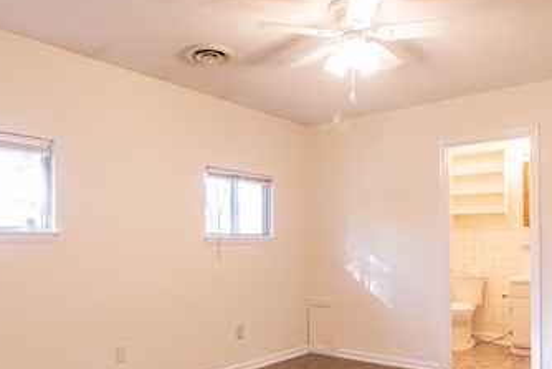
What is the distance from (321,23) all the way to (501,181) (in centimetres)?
363

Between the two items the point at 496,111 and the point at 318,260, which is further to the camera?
the point at 318,260

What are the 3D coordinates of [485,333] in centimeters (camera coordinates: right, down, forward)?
(242, 173, 553)

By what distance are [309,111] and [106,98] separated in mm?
1894

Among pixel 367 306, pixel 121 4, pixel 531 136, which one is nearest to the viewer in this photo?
pixel 121 4

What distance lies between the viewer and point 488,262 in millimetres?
5658

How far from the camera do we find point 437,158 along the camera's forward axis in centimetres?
436

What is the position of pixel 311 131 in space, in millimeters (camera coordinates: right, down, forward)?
(372, -524, 5270)

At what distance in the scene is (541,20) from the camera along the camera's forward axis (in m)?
2.87

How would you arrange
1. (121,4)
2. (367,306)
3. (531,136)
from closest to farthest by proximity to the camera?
1. (121,4)
2. (531,136)
3. (367,306)

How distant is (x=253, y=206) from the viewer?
4.71 metres

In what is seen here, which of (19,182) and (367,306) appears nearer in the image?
(19,182)

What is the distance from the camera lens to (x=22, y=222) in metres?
3.08

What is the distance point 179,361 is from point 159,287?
0.62 metres

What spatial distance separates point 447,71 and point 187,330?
9.00 ft

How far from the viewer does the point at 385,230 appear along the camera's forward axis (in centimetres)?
460

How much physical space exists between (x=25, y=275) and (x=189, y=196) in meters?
1.38

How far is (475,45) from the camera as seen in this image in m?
3.19

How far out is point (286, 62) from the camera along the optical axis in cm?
351

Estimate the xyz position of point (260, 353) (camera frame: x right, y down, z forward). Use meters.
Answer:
(-0.15, 1.57, 4.47)

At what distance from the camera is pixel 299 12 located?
2790 millimetres

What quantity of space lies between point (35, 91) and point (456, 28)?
2530 mm

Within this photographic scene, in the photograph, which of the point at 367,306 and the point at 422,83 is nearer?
the point at 422,83
